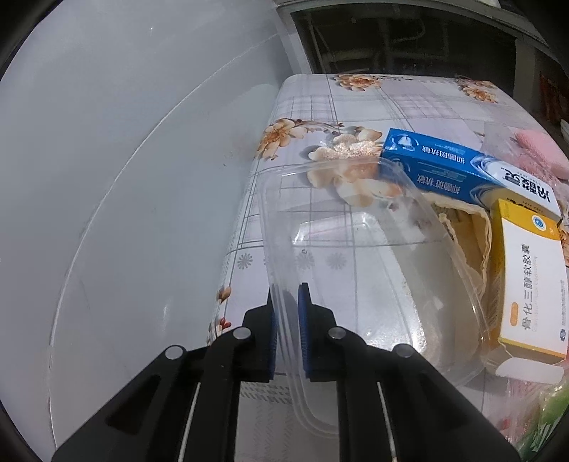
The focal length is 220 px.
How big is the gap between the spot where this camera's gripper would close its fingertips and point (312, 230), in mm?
71

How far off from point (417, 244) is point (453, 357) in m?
0.094

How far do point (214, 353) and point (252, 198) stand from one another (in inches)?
6.74

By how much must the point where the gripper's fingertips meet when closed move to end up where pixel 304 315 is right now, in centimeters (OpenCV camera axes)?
(0.9, 0.1, -3.4)

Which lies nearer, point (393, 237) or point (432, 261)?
point (432, 261)

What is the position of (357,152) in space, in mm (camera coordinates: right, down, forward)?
(81, -95, 218)

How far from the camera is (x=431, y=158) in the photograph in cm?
14.5

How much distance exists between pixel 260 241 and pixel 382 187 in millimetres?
125

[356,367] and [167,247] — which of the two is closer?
[356,367]

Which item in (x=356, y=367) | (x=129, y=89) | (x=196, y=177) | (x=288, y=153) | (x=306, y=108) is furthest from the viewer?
(x=306, y=108)

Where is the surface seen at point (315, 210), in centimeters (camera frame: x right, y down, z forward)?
(2.8, -2.6, 19.3)

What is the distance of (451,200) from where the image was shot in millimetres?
154

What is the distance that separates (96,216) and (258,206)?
0.477 ft

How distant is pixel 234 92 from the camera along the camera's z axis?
246 mm

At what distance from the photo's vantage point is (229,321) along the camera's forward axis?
0.516ft

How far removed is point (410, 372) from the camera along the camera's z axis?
5.5 centimetres

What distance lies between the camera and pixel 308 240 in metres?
0.178

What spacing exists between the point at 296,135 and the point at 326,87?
18.6 cm

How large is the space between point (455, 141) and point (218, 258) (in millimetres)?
310

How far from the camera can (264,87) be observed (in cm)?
34.8

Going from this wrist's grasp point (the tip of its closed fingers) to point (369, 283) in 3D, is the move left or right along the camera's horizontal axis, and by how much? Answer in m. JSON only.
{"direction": "right", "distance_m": 0.062}

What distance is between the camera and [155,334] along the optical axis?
0.413 feet

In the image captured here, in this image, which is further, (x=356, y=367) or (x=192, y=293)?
(x=192, y=293)

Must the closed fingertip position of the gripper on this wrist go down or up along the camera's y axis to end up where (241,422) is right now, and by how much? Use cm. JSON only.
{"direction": "down", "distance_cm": 9.7}

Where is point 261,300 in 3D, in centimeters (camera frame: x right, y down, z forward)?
(-1.7, 4.6, 15.9)

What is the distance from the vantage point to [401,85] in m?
0.302

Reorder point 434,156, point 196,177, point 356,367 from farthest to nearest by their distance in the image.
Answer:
point 196,177 > point 434,156 > point 356,367
